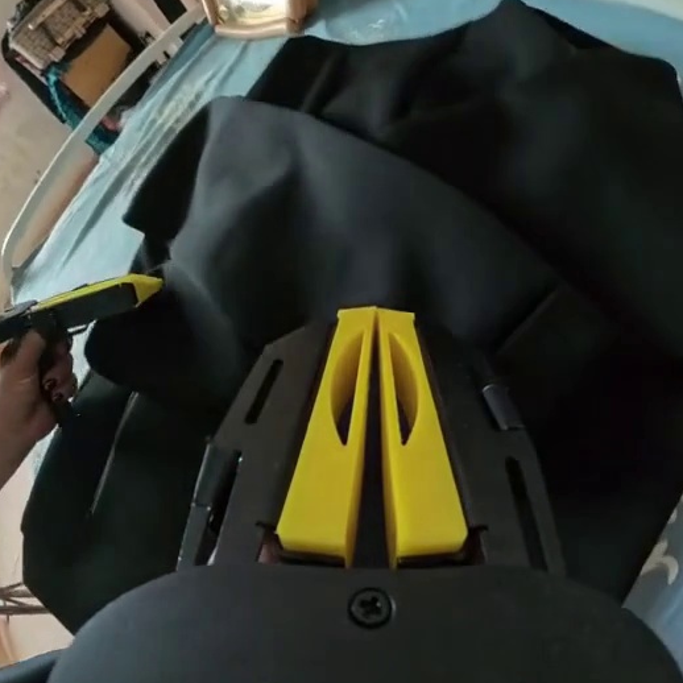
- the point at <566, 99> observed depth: 19.1 centimetres
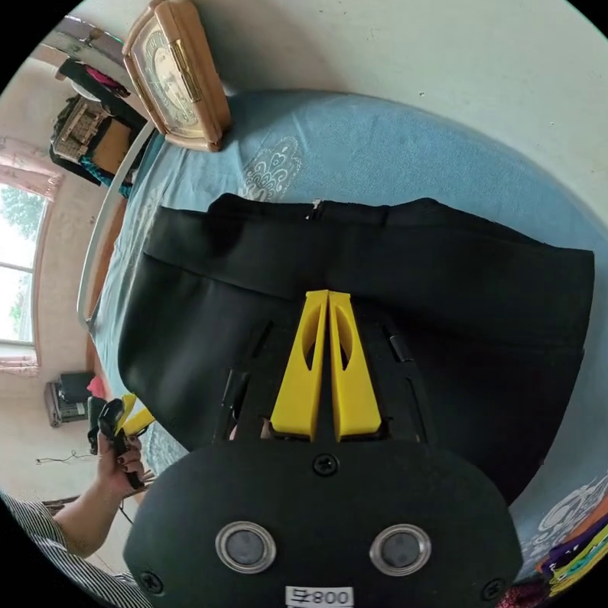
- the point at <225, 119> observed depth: 32.4 centimetres
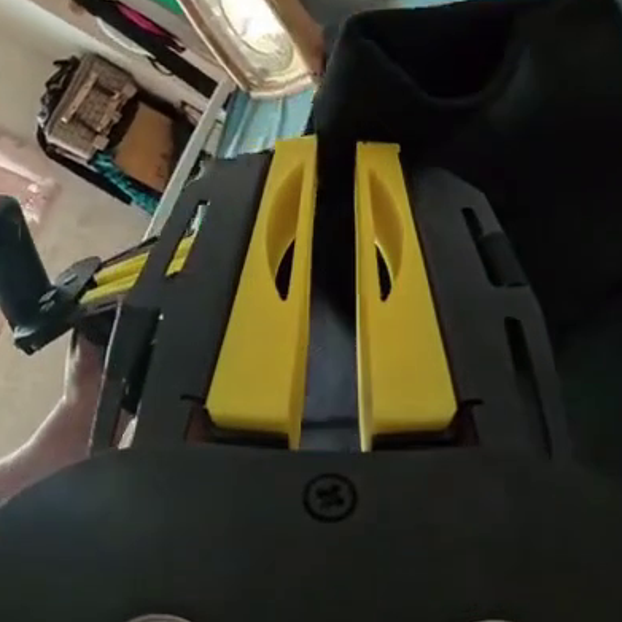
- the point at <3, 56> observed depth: 236.5 centimetres
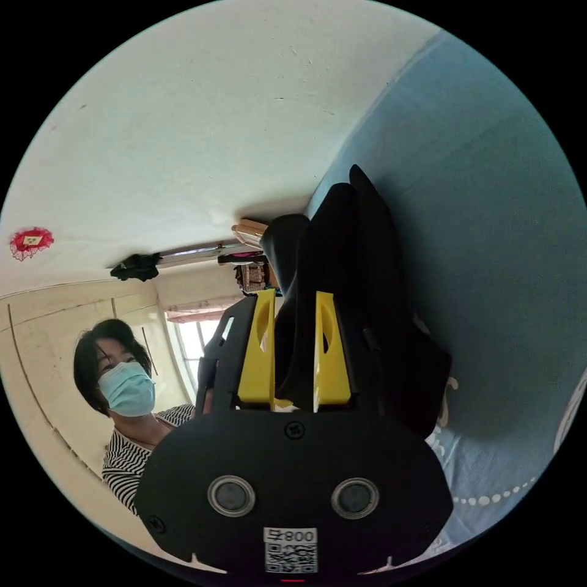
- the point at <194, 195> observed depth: 43.1 centimetres
